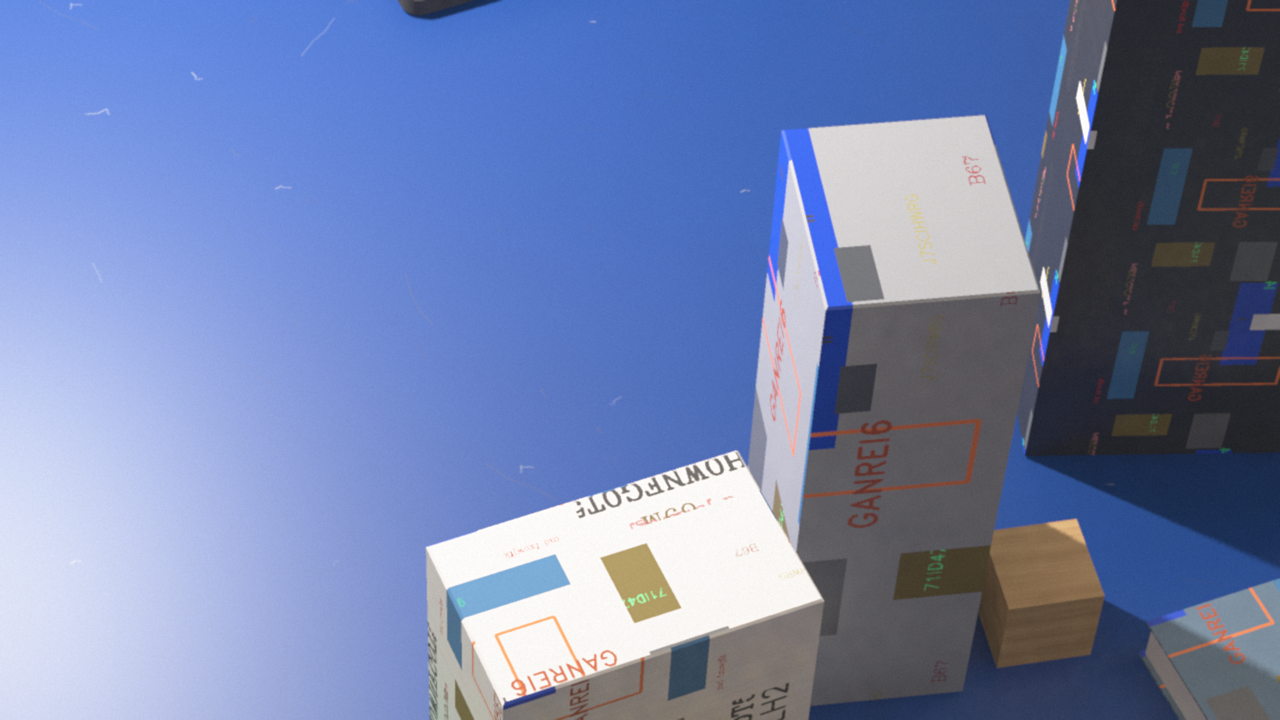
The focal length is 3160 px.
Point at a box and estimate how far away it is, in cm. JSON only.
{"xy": [891, 389], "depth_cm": 99.4}
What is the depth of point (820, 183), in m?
0.99
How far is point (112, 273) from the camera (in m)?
1.25
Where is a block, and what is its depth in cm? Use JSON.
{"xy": [1040, 594], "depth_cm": 111.3}
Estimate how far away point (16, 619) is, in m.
1.13
